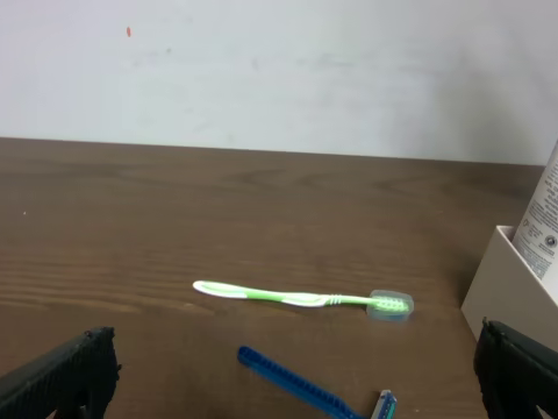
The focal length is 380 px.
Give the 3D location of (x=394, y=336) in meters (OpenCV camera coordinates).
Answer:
(0.096, 0.105, 0.309)

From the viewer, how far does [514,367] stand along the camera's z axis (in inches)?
2.77

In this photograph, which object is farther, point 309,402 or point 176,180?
point 176,180

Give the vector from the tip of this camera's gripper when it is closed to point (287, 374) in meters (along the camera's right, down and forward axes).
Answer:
(0.005, 0.084, 0.174)

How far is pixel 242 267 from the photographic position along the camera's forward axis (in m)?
0.375

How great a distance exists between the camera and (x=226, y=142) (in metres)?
0.610

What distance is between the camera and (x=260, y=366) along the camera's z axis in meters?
0.275

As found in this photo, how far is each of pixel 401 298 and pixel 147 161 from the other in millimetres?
414

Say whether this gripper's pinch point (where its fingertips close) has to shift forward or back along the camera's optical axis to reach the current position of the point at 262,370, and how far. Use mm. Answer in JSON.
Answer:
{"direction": "forward", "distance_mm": 178}

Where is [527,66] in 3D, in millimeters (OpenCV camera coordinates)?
(368, -211, 545)

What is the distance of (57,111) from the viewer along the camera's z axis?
583 millimetres

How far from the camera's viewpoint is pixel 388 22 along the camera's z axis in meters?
0.516

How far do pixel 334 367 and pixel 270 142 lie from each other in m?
0.402

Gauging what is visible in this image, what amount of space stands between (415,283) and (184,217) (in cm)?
26.5

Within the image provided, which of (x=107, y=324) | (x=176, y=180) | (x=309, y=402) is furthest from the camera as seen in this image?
(x=176, y=180)

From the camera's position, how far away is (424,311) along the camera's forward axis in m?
0.335

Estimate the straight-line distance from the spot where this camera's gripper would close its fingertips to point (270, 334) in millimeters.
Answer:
221

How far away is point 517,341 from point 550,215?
0.669 ft

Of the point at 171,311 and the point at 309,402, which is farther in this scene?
the point at 171,311

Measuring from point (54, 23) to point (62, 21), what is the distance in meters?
0.012

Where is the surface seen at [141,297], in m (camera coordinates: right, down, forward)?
(-0.121, 0.077, 0.335)

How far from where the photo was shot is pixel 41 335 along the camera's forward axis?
0.296 m

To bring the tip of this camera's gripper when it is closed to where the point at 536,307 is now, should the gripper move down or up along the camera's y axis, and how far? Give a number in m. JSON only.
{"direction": "down", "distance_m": 0.027}

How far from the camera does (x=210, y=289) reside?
1.122ft

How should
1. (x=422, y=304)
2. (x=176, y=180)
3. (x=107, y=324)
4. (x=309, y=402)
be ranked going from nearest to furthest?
(x=309, y=402) → (x=107, y=324) → (x=422, y=304) → (x=176, y=180)

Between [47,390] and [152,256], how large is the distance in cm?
32.3

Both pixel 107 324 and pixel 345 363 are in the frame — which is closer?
pixel 345 363
